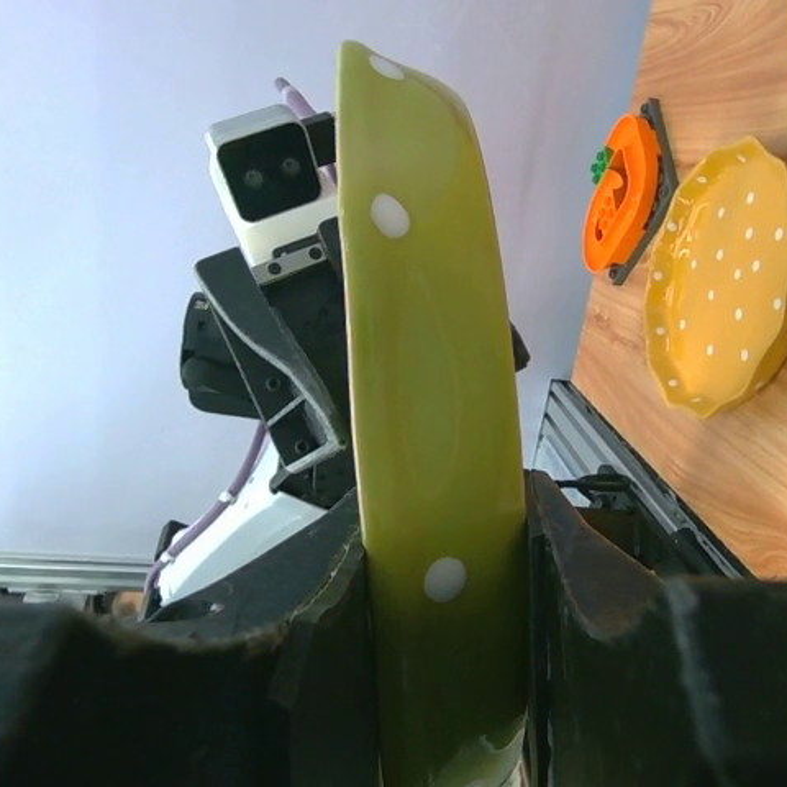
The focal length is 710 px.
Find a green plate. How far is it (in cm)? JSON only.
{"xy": [435, 409], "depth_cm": 10.0}
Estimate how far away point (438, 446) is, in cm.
10.0
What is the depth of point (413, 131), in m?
0.106
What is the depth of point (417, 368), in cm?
10.0
